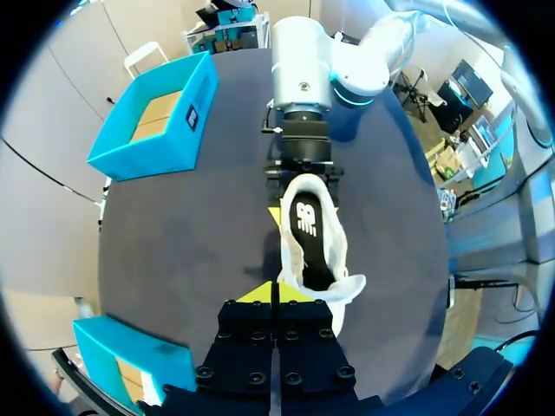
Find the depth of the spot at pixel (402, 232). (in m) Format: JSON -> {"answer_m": 0.341}
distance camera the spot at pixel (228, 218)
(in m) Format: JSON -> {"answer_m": 0.360}
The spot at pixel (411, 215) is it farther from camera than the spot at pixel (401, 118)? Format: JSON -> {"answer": false}
